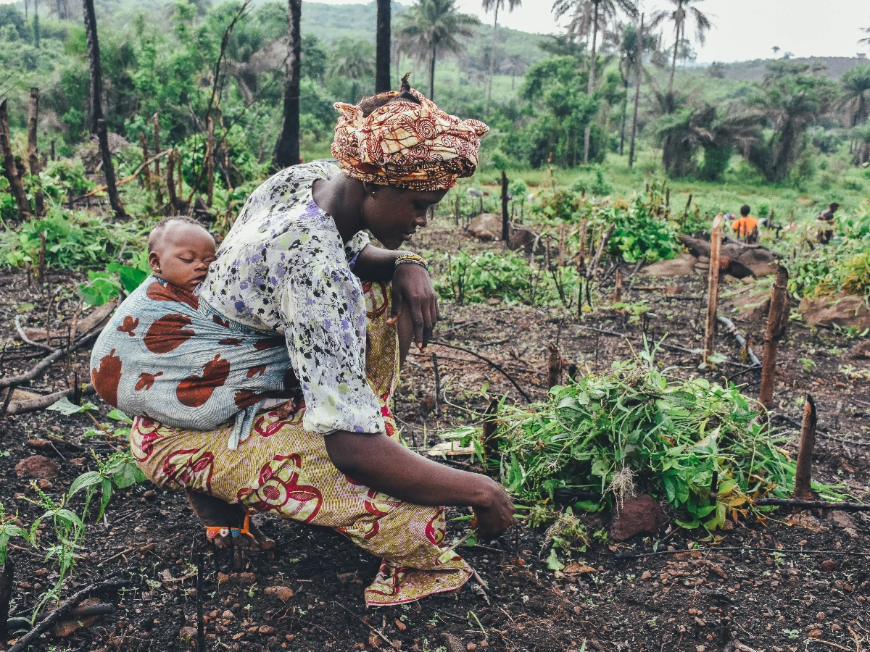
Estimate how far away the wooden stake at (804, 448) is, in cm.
215.4
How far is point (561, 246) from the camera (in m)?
5.914
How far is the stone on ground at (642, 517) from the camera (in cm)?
213.3
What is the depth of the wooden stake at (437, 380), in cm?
288.4
